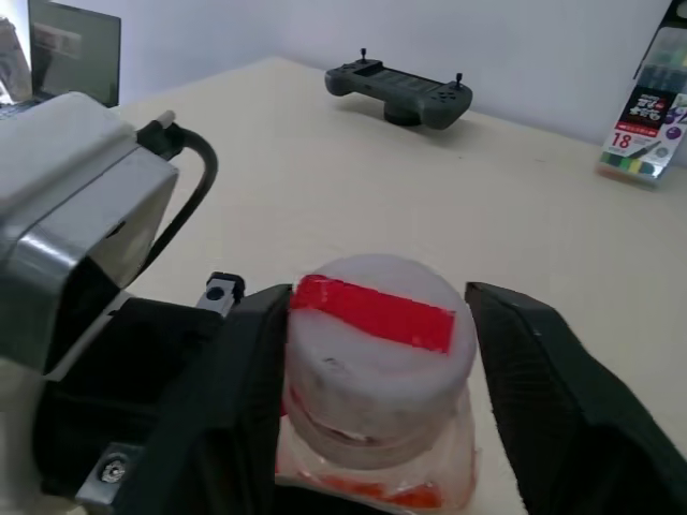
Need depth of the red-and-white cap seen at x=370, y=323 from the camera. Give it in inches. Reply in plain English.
In camera coordinates, the red-and-white cap seen at x=370, y=323 has a depth of 3.4 in.
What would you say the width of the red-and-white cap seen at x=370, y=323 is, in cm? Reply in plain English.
Measured across, the red-and-white cap seen at x=370, y=323 comes to 3.7 cm.
